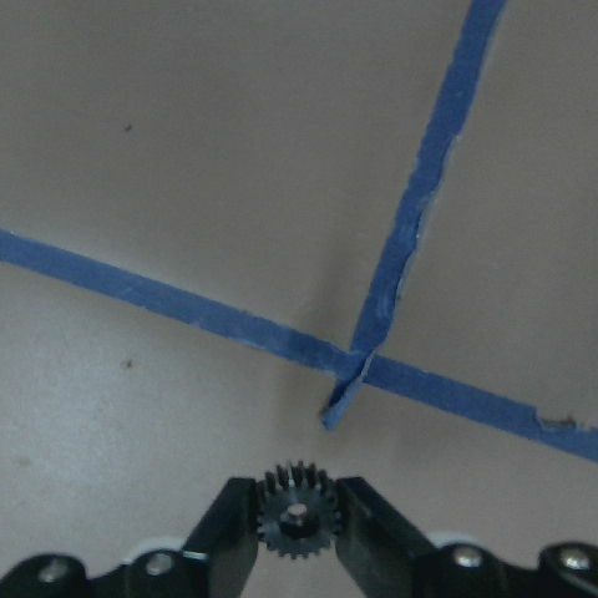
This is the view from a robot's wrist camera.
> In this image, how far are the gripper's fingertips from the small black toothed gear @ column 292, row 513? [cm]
It's 1.5 cm.
